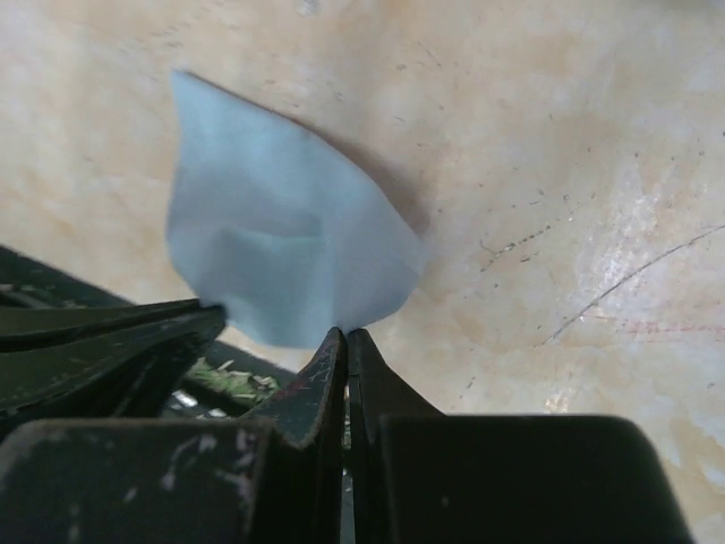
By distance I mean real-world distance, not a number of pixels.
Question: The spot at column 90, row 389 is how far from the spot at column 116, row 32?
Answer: 7.0 in

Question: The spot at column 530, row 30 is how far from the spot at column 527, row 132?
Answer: 1.4 in

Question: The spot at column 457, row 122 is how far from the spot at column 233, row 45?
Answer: 4.1 in

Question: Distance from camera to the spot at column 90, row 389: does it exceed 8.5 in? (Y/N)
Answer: N

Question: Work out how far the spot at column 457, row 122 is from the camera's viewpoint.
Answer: 6.9 in

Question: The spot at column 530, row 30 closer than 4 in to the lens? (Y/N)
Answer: N

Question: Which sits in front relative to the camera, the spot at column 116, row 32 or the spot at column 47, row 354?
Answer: the spot at column 47, row 354

